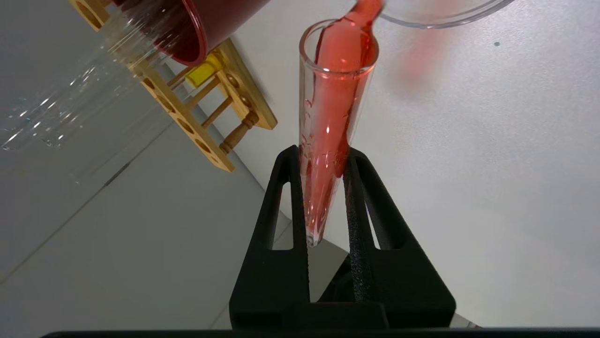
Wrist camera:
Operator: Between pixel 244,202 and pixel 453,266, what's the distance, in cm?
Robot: 44.9 cm
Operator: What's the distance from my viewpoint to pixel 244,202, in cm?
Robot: 69.3 cm
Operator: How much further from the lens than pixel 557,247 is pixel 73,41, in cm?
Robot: 16.2 cm
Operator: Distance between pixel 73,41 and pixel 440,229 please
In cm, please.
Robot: 51.0 cm
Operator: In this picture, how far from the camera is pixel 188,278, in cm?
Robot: 62.7 cm
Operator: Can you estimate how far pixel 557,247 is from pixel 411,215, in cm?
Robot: 13.3 cm
